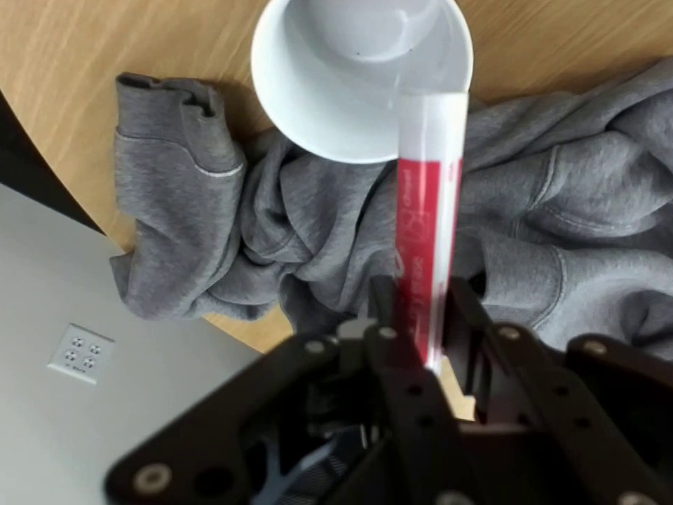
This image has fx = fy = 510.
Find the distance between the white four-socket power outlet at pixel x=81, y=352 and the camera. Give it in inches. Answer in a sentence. The range from the camera to the white four-socket power outlet at pixel x=81, y=352 is 53.3 inches.
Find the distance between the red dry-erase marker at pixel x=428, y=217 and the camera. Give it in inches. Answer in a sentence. The range from the camera to the red dry-erase marker at pixel x=428, y=217 is 5.8 inches.
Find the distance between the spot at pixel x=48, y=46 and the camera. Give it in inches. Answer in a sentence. The range from the camera to the spot at pixel x=48, y=46 is 12.8 inches.
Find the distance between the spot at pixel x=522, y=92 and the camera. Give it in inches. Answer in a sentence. The range from the camera to the spot at pixel x=522, y=92 is 12.3 inches.
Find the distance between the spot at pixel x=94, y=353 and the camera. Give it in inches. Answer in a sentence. The range from the camera to the spot at pixel x=94, y=353 is 54.2 inches.
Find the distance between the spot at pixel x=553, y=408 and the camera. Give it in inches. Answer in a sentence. The range from the camera to the spot at pixel x=553, y=408 is 3.7 inches.
